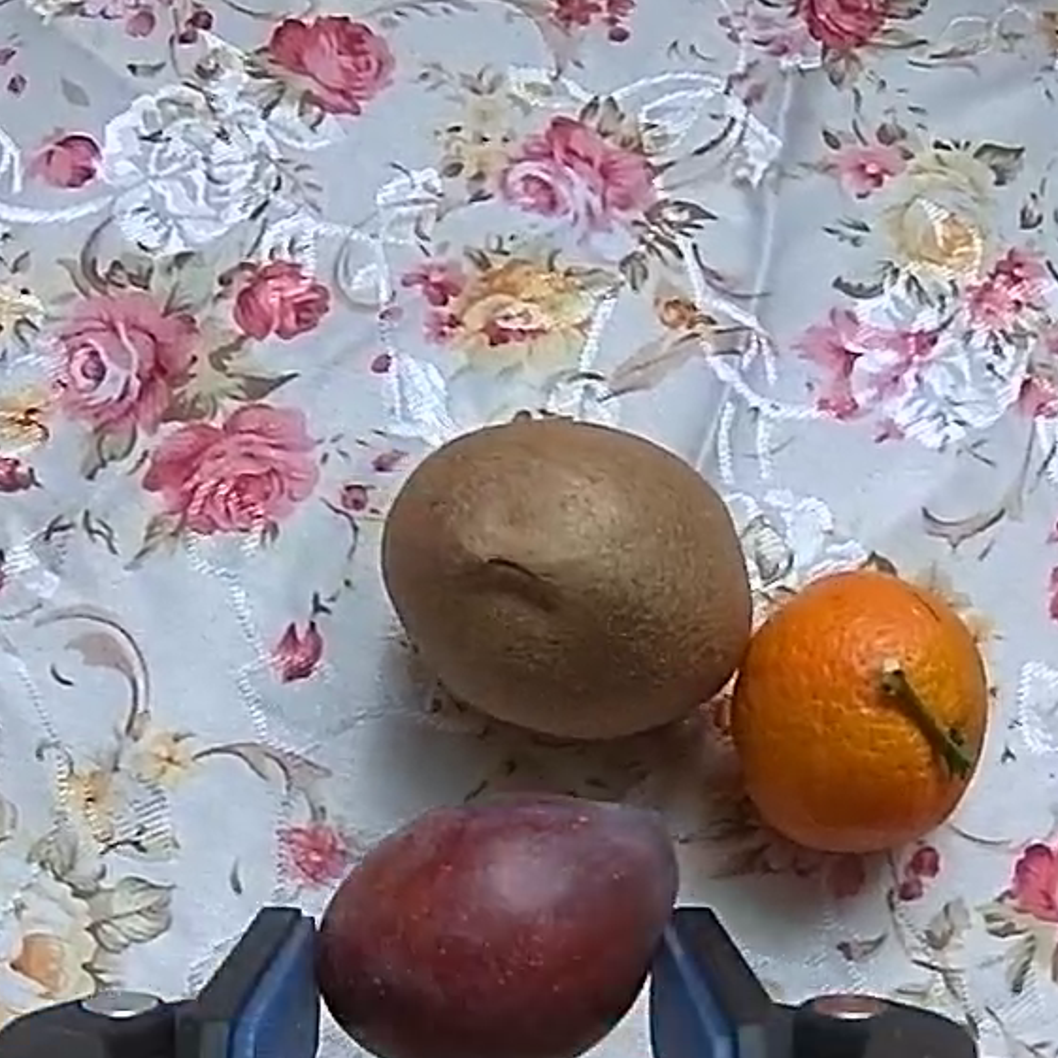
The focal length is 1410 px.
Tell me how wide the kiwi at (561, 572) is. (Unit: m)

0.050 m

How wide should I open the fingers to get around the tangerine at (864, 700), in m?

0.037 m

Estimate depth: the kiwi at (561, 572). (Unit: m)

0.182 m

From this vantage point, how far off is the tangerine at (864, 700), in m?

0.189 m

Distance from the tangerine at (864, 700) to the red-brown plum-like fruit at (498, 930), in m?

0.084 m

